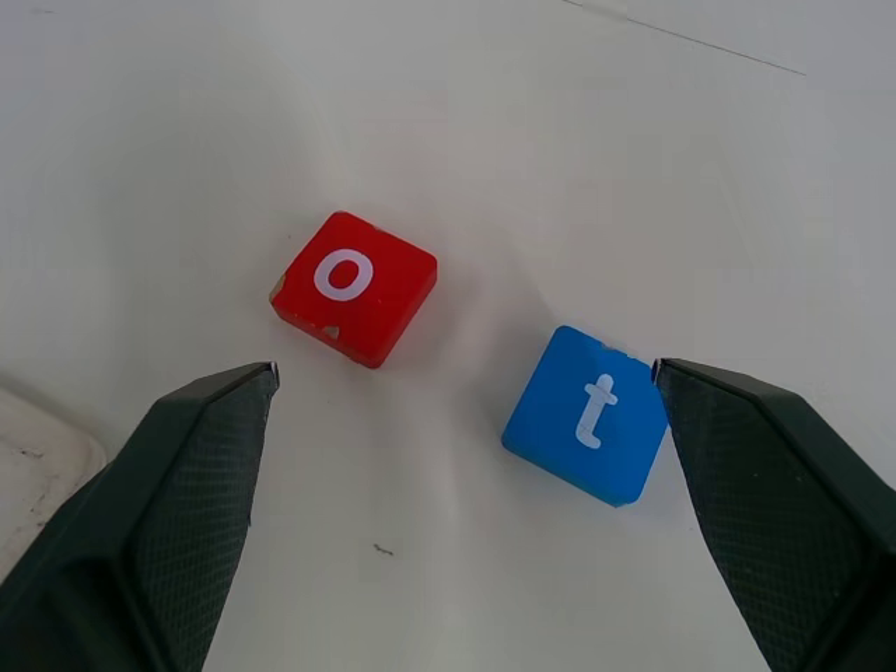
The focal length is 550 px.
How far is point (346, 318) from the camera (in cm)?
13.7
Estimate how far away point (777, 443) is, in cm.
6.8
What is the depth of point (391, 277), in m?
0.142
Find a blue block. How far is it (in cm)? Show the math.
Position in the image: (590, 416)
Edge pixels: (527, 384), (656, 448)
Span in the image = √((656 - 527)² + (448 - 384)²) = 144 px
Actual span ≈ 3.2 cm
Depth = focal length × actual span / span in the image = 550 × 3.2 / 144 = 12.2 cm
